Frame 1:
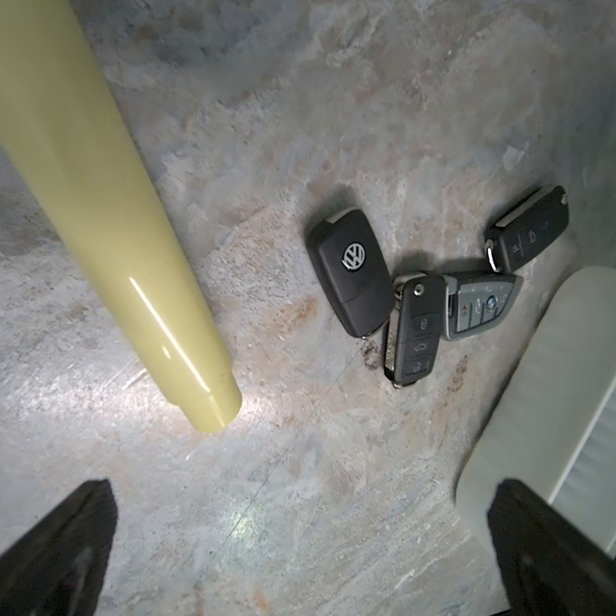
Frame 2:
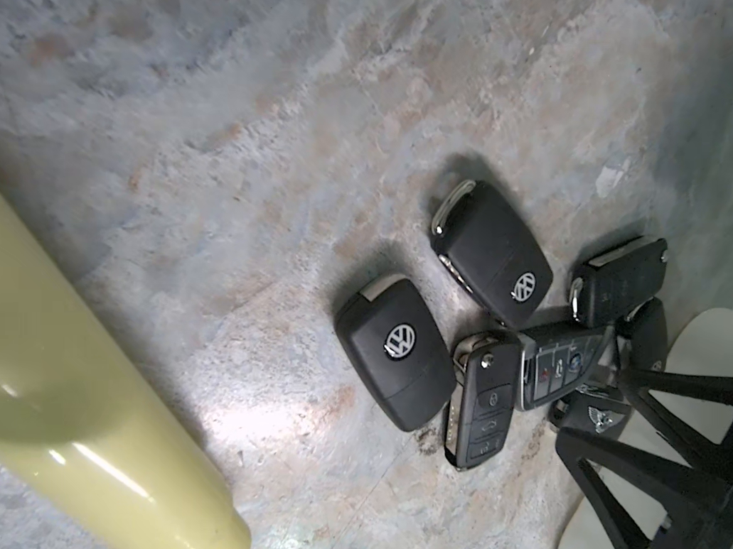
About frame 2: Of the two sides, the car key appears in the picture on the right.
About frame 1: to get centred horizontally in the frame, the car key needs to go left.
